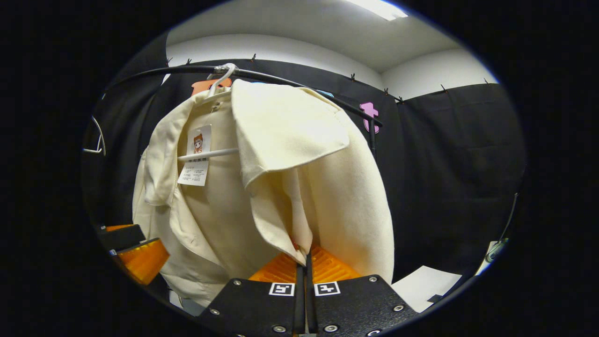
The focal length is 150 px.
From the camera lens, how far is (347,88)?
0.979m

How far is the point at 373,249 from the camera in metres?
0.093

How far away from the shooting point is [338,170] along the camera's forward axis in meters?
0.120

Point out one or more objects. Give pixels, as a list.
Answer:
- jacket (299,154)
- white sheet (421,285)

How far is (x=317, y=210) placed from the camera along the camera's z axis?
0.423 feet

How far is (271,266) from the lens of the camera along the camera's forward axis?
90 millimetres

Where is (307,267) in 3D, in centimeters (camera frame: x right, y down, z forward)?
(0.5, 7.9, 8.9)

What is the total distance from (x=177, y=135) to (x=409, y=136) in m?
1.446

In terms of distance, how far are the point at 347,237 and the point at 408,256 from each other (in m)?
1.240

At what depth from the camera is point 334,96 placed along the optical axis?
93.4cm

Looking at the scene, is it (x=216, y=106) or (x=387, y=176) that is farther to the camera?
(x=387, y=176)

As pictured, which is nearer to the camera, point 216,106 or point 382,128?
point 216,106

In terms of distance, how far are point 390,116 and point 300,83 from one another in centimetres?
82.6

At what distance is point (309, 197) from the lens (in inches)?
5.27

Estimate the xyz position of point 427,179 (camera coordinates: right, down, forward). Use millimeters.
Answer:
(955, 59, 822)

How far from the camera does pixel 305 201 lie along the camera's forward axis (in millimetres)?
134

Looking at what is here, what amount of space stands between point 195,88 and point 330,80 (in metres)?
0.977
